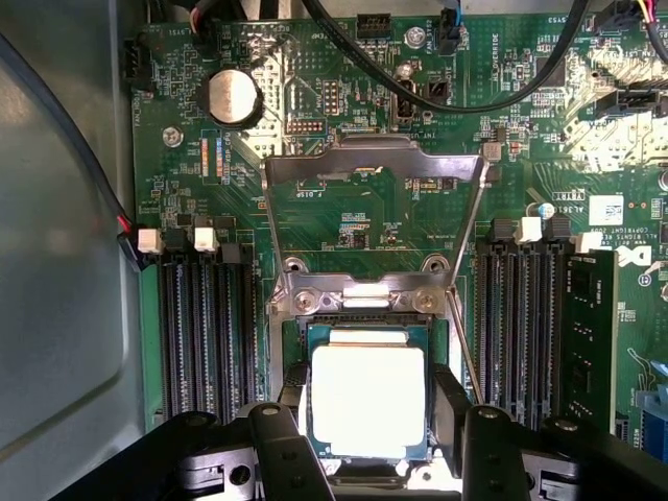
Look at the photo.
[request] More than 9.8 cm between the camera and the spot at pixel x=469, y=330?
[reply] Yes
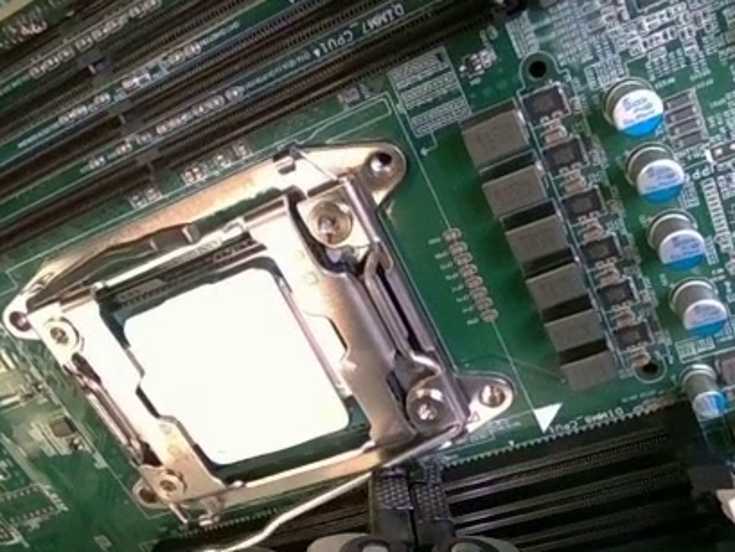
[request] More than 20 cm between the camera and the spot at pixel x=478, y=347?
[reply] No
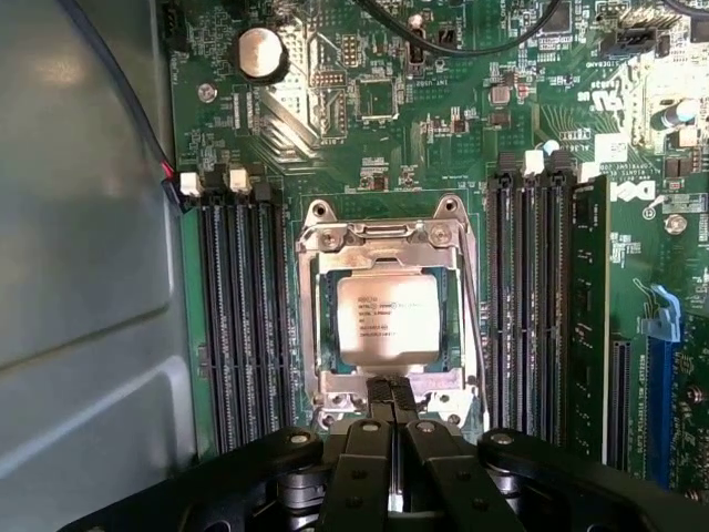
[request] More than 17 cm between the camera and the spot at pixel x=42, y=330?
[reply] No
